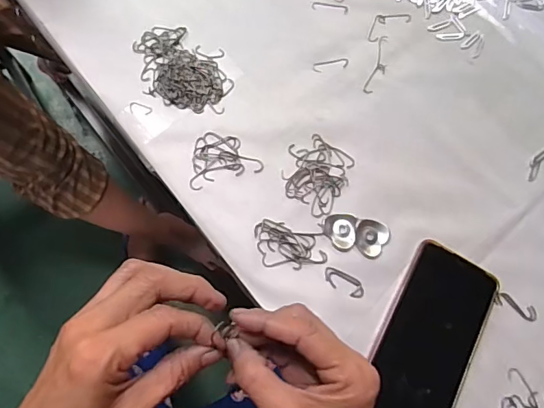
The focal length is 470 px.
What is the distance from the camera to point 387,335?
445mm

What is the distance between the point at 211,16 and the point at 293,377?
392 mm

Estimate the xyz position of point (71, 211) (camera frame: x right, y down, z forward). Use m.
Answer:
(-0.370, 0.011, 0.862)

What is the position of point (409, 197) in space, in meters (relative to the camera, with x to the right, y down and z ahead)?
(0.137, -0.009, 0.482)

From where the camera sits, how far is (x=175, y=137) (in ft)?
1.56

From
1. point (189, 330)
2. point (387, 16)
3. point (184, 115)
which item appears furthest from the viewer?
point (387, 16)

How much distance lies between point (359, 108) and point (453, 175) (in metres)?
0.12

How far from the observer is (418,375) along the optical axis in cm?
43.4

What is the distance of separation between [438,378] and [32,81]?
130.1cm

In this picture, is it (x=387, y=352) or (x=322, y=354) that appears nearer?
(x=322, y=354)

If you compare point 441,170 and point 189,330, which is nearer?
point 189,330

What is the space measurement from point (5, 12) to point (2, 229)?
64.1 cm

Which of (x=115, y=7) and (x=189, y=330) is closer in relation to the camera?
(x=189, y=330)

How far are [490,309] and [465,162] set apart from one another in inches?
5.74

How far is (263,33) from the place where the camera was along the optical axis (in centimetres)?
52.0

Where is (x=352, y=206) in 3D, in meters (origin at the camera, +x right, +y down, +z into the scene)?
(0.079, 0.000, 0.473)

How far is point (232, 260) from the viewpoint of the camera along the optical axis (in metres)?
0.45

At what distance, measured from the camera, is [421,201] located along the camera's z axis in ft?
1.58

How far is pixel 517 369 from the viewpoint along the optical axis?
449 millimetres

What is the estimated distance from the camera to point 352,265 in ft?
1.50

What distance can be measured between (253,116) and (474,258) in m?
0.26

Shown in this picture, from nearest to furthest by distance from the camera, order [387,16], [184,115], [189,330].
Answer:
[189,330], [184,115], [387,16]

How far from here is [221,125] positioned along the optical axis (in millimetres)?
485
